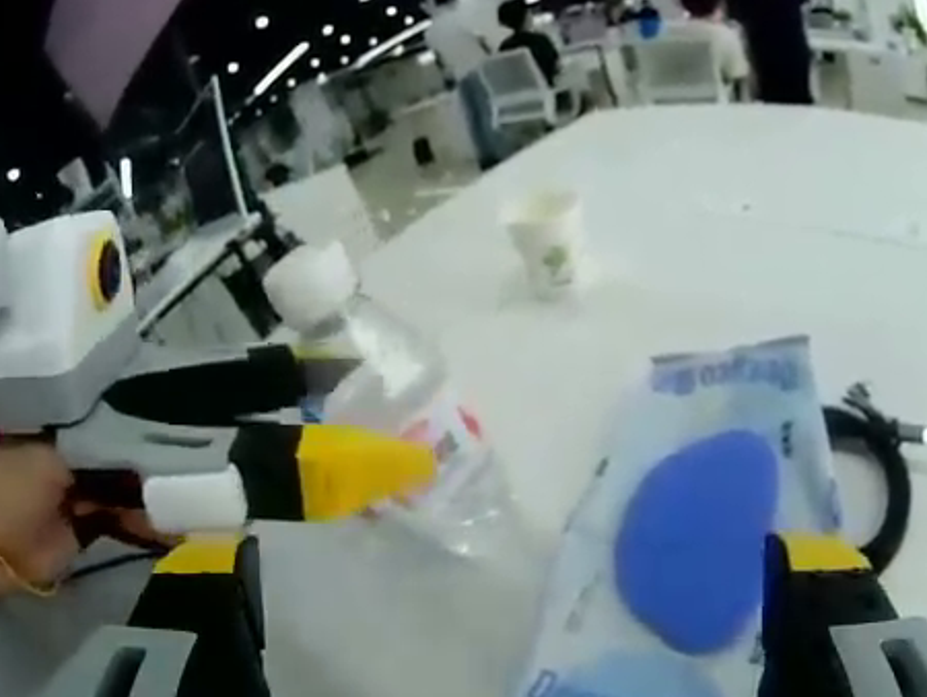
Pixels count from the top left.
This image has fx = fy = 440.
**Question:** Looking from the camera, on which side of the blue pouch would you fail to find the bottle at <396, 390>, left or right?
**Answer:** right

**Question:** Where should a text box go to avoid covering the blue pouch, left or right?
**Answer:** left

**Question:** With a dark bar growing down from the image's top, would the blue pouch stay uncovered longer than the bottle at <396, 390>?
**Answer:** yes

